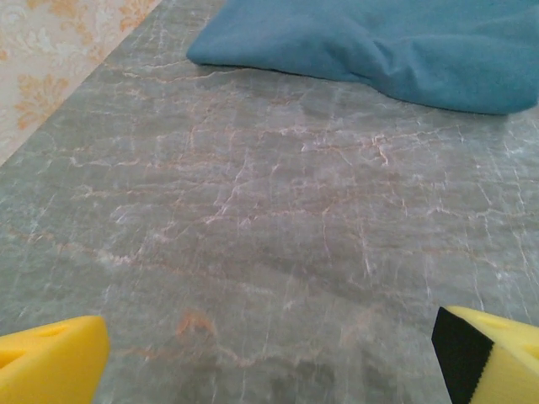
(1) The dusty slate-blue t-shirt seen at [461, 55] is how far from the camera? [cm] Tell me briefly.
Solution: Looks like 18 centimetres.
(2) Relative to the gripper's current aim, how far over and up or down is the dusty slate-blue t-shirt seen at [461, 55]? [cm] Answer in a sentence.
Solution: Shift 11 centimetres to the right and 7 centimetres up.
